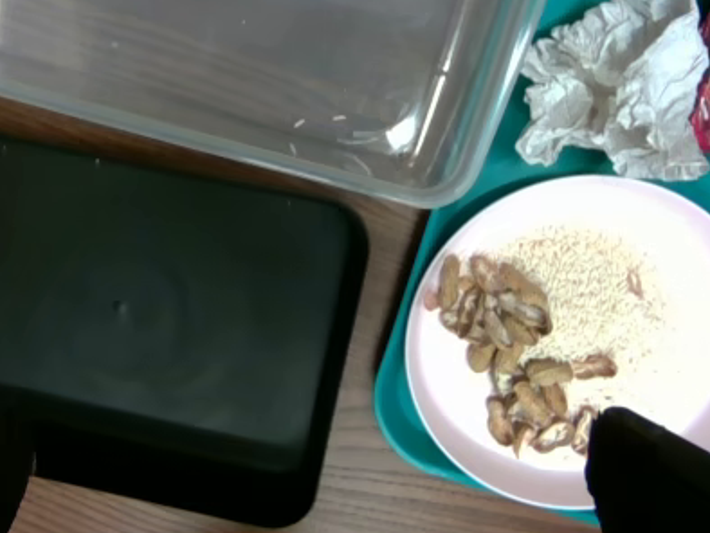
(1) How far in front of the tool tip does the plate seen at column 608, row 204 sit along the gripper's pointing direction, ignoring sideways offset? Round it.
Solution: around 0.21 metres
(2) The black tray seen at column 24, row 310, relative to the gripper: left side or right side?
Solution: left
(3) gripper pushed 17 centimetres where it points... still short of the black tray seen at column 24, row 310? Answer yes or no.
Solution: yes
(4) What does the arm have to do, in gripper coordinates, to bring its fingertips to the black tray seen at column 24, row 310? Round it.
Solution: 0.17 metres left / 0.13 metres down / 0.22 metres forward
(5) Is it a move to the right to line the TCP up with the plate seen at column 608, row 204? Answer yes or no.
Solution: yes
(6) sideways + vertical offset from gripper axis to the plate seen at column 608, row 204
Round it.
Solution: 0.15 metres right / 0.05 metres down
